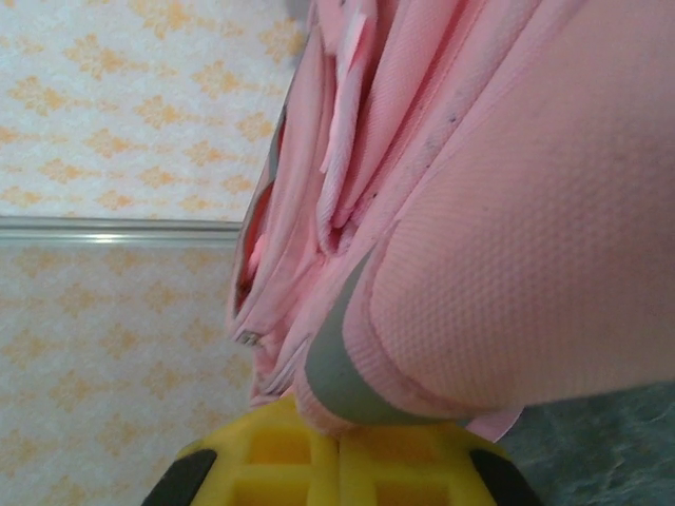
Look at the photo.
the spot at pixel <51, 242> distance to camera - 68.1 centimeters
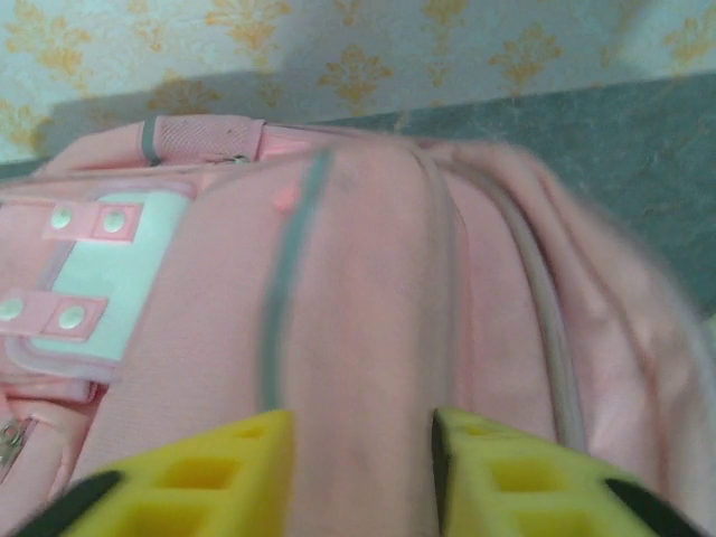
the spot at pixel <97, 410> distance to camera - 21.3 centimeters
